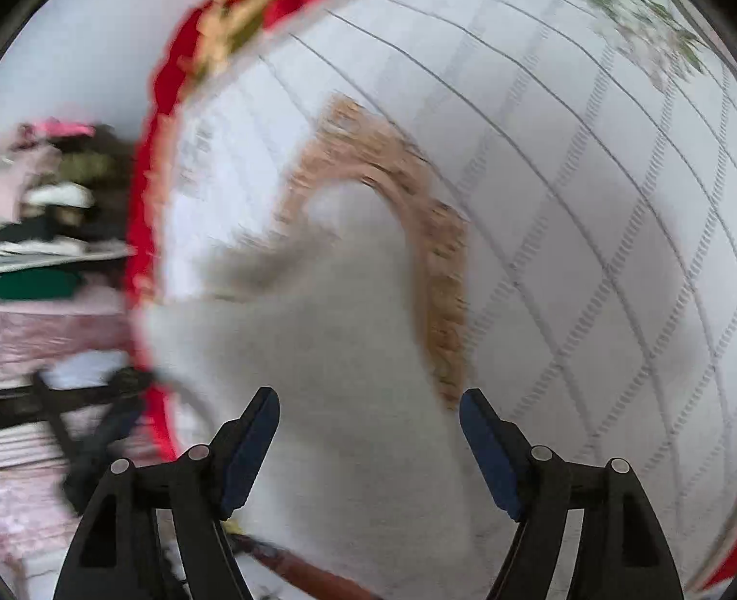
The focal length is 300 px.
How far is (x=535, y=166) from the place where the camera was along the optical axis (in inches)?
5.18

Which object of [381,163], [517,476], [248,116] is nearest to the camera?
[517,476]

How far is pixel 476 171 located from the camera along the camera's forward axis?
15.0cm

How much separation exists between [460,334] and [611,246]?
0.099 m

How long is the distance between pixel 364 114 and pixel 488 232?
12.6 cm

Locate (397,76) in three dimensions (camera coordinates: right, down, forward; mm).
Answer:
(21, -163, 171)

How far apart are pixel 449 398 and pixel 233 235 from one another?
0.252m

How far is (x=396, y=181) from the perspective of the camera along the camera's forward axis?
0.179 metres

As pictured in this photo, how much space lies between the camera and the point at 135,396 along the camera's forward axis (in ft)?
0.721

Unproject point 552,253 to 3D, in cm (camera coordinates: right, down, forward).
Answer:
(9.5, -2.5, 13.1)

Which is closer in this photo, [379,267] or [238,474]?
[238,474]

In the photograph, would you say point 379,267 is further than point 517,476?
Yes

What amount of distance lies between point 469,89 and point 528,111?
0.041 m

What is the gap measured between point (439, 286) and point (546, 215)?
0.242ft

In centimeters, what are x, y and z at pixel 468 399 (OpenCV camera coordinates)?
(3.5, 3.4, 9.6)

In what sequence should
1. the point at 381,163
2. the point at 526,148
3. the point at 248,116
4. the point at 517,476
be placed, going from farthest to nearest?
the point at 248,116, the point at 381,163, the point at 526,148, the point at 517,476

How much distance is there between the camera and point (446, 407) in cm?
16.7

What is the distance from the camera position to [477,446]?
0.085 m

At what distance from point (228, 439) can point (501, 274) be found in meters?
0.145

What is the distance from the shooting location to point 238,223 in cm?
27.4

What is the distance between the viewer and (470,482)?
159 mm

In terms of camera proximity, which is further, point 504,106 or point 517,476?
point 504,106

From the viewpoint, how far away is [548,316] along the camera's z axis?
13.3 cm
